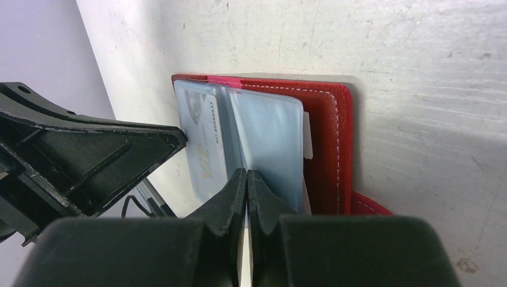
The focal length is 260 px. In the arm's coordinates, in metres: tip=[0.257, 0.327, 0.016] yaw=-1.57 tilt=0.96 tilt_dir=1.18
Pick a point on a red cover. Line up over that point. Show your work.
Red cover: at (324, 98)
Spot straight below the gripper: (257, 169)
Offset right in the picture ≈ 0.041 m
Offset up in the picture ≈ 0.059 m
Picture right, in the arm's axes = (cos(yaw), sin(yaw)) = (cos(-1.57), sin(-1.57)) = (0.001, -1.000)
Picture up, in the arm's axes = (-sin(yaw), cos(yaw)) = (1.000, 0.001)
Move = offset right × picture right + offset up × picture up = 0.041 × (0.001, -1.000) + 0.059 × (1.000, 0.001) = (0.059, -0.041) m
New position = tip + move = (0.257, 0.327) + (0.059, -0.041) = (0.316, 0.286) m
Distance to move = √(0.059² + (-0.041)²) = 0.072 m
Lined up before the move (within 0.02 m)? 0.072 ≥ 0.02, so no
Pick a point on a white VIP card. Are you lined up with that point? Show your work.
White VIP card: at (196, 98)
Spot straight below the gripper: (257, 169)
Offset right in the picture ≈ -0.045 m
Offset up in the picture ≈ 0.033 m
Picture right, in the arm's axes = (cos(yaw), sin(yaw)) = (cos(-1.57), sin(-1.57)) = (0.001, -1.000)
Picture up, in the arm's axes = (-sin(yaw), cos(yaw)) = (1.000, 0.001)
Move = offset right × picture right + offset up × picture up = -0.045 × (0.001, -1.000) + 0.033 × (1.000, 0.001) = (0.033, 0.045) m
New position = tip + move = (0.257, 0.327) + (0.033, 0.045) = (0.290, 0.372) m
Distance to move = √(0.033² + 0.045²) = 0.056 m
Lined up (within 0.02 m)? 0.056 ≥ 0.02, so no
